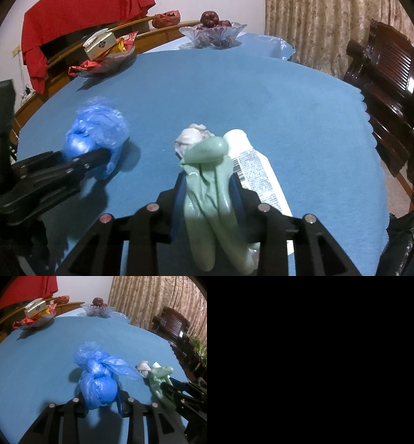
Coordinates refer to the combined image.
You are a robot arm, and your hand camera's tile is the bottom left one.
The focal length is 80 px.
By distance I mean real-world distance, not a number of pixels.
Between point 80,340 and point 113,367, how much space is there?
0.669 ft

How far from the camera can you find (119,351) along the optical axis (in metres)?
0.242

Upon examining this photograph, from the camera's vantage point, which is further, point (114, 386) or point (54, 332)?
point (54, 332)

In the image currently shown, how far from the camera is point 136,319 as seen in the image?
1800 mm

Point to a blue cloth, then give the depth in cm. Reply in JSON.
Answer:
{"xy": [36, 359], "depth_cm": 17.2}

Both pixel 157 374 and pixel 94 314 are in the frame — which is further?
pixel 94 314

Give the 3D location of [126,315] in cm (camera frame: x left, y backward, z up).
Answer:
(-63.5, -190.3, 122.8)

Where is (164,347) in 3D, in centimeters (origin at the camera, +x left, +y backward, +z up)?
(-32.6, -34.0, 7.1)

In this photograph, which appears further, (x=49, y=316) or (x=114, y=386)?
(x=49, y=316)

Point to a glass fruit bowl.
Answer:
(98,308)

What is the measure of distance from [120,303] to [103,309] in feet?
6.227

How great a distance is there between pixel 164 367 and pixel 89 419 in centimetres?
18.5

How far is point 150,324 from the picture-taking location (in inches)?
65.06

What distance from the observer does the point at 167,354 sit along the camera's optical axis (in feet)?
0.966

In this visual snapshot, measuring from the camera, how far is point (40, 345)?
0.722 ft

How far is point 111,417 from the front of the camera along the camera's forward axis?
10.8 cm

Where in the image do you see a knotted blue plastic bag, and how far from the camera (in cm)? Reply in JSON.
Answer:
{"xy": [98, 379], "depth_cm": 8.6}

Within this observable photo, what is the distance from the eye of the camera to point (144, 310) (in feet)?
5.115

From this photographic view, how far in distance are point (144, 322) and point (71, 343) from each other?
6.863 feet

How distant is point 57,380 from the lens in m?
0.143
